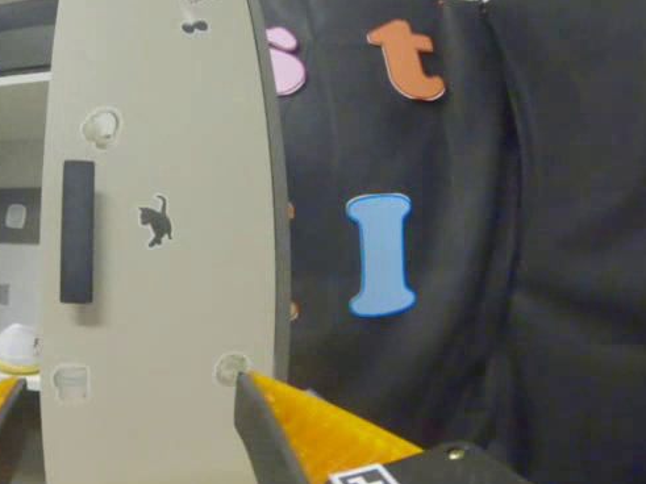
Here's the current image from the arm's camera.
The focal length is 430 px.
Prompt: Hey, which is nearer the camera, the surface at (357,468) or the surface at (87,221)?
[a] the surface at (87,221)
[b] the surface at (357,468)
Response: [b] the surface at (357,468)

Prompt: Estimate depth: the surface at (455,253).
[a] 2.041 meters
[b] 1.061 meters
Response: [b] 1.061 meters

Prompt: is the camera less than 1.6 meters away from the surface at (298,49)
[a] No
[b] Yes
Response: [b] Yes

